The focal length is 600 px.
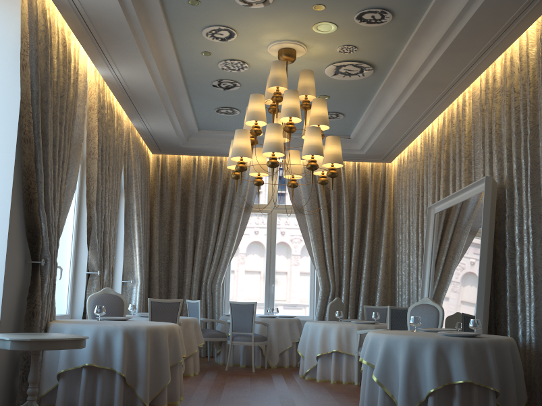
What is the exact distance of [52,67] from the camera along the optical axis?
634 cm

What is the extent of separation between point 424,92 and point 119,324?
5165 millimetres

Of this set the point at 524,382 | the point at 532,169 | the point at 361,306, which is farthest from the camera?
the point at 361,306

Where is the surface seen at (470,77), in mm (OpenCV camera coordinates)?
(2569, -1614, 7798)

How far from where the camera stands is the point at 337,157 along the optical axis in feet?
23.6

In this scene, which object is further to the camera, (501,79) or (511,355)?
(501,79)

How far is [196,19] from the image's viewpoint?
22.9 feet

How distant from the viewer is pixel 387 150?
11.5 metres

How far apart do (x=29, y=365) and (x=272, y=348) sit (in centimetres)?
509

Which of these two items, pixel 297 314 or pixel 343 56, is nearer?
pixel 343 56

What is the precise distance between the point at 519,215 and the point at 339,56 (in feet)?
9.92

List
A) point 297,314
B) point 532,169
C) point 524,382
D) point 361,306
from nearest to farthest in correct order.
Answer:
point 524,382 < point 532,169 < point 361,306 < point 297,314

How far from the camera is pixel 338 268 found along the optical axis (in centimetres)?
1206

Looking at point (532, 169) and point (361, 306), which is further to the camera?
point (361, 306)

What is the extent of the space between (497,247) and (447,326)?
4.36 feet

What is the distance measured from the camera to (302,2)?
21.4ft

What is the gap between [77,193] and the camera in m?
8.51

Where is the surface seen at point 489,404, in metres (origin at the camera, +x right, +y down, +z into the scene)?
(2.00, 1.85, 5.47)

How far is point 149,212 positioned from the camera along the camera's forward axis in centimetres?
1190

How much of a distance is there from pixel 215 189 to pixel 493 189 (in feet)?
21.6

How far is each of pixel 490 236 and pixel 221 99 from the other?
15.8ft

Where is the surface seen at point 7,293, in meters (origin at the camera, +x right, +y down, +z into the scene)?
(-2.53, 0.87, 5.68)

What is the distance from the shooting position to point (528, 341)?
6262mm
